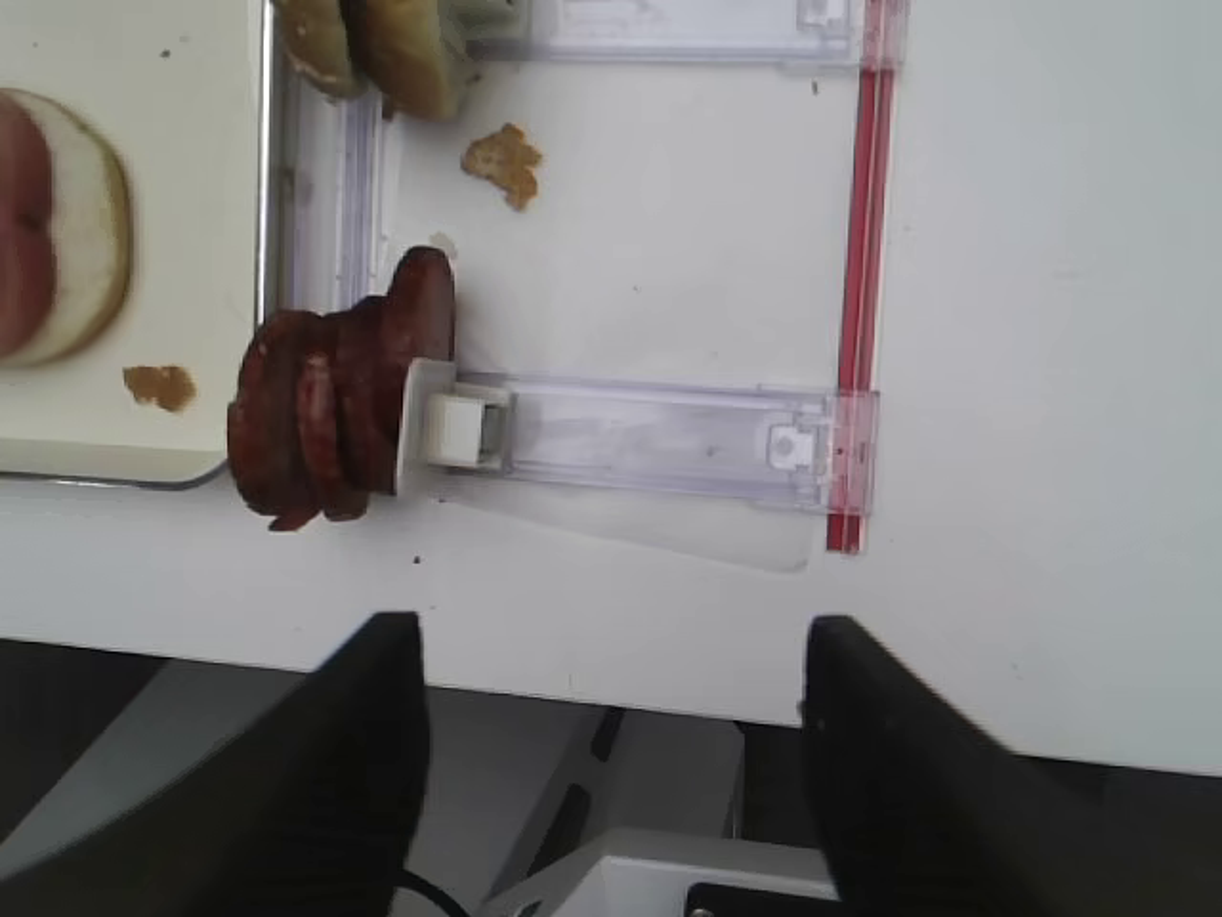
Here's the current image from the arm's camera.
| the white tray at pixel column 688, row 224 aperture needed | 99 mm. |
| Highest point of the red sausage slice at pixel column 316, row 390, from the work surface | 59 mm. |
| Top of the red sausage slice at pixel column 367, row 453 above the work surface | 55 mm. |
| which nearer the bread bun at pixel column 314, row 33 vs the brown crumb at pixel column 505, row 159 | The bread bun. |
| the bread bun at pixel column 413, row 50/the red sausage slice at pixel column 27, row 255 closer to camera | The bread bun. |
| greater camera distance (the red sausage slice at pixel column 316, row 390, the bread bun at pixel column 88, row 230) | The bread bun. |
